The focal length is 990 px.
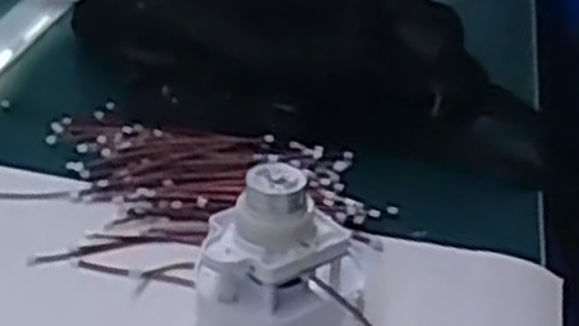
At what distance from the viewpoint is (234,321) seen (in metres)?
0.392

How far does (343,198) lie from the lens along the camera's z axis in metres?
0.509

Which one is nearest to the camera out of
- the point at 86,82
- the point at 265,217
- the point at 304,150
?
the point at 265,217

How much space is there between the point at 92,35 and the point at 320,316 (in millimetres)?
336

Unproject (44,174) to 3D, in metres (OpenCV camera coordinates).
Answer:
(-0.134, 0.006, 0.535)

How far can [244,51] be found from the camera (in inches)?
22.51

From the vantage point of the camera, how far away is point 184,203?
19.95 inches

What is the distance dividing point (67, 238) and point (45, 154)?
3.61 inches

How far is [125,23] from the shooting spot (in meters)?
0.635

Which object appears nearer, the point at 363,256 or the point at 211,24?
the point at 363,256

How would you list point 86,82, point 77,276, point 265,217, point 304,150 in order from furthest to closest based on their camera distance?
point 86,82 → point 304,150 → point 77,276 → point 265,217

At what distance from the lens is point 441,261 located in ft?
1.629

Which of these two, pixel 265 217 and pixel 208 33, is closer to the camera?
pixel 265 217

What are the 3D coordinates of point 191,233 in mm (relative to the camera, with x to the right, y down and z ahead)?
(-49, 35, 494)

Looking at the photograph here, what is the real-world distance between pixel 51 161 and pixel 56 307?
0.112m

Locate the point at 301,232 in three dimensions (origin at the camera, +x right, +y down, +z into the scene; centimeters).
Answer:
(0.4, 2.7, 38.6)

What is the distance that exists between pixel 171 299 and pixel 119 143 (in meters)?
0.121

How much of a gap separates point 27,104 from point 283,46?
6.73 inches

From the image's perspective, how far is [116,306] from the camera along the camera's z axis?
0.464 meters

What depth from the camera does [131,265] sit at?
471 millimetres

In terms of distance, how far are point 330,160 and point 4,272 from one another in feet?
0.602

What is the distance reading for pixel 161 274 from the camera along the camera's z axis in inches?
18.42

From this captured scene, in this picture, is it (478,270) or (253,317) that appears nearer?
(253,317)
